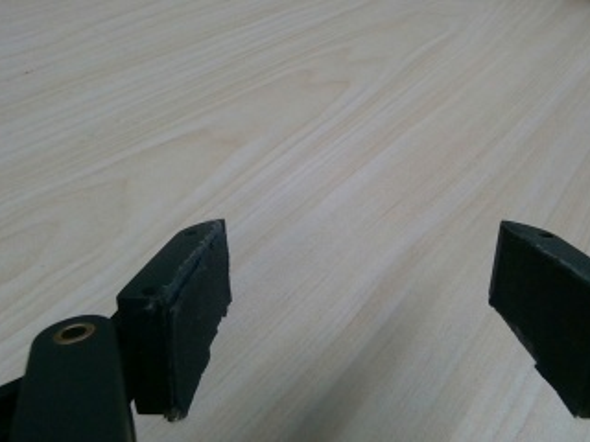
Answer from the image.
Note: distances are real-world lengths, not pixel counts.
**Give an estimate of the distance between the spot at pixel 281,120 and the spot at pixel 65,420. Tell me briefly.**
About 176 mm apart.

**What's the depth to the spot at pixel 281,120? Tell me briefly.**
Depth: 208 mm.

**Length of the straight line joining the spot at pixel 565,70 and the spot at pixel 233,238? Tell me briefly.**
Around 262 mm, point to point.

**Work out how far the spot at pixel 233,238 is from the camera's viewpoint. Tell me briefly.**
About 164 mm.

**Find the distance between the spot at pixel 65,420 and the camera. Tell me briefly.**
The camera is 51 mm from the spot at pixel 65,420.

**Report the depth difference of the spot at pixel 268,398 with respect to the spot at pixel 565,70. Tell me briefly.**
I'd say -135 mm.

